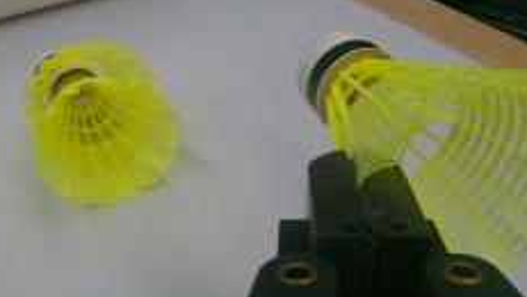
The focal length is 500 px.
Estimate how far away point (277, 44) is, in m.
0.355
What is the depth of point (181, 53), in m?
0.337
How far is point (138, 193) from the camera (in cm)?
24.5
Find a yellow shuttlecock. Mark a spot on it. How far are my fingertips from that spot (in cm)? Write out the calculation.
Where the fingertips would meet: at (346, 188), depth ≈ 11.2 cm
Yellow shuttlecock: at (101, 117), depth ≈ 25.6 cm
Ahead = object depth − fingertip depth = 25.6 − 11.2 = 14.4 cm
Right of the fingertips ≈ -11.5 cm
Down from the fingertips ≈ -2.8 cm
Distance = √(ahead² + right² + down²) = √(14.4² + (-11.5)² + (-2.8)²) = 18.6 cm
